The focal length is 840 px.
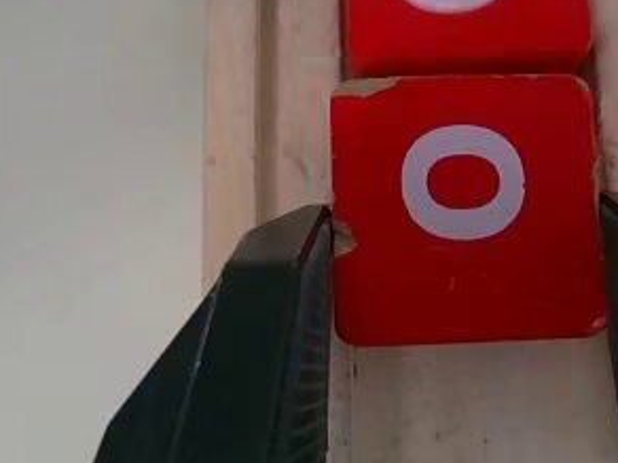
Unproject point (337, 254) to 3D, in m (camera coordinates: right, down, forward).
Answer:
(0.003, 0.003, 0.097)

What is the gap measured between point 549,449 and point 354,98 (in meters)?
0.049

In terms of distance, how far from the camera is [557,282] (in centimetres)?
9.2

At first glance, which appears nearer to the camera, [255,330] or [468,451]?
[255,330]

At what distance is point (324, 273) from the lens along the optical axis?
93mm

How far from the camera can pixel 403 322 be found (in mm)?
95

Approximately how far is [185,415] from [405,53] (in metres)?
0.057

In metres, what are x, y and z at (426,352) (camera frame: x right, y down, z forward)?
(0.015, 0.015, 0.108)

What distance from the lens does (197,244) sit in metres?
0.123

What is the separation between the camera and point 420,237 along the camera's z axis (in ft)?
0.313

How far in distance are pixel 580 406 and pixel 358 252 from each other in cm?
3.5

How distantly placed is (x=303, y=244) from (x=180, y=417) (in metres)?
0.024

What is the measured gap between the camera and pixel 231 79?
11.4cm

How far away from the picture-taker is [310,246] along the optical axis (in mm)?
86

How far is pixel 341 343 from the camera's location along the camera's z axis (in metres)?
0.110

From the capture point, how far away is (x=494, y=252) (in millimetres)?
94

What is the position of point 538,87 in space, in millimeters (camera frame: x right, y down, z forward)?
(27, -17, 94)
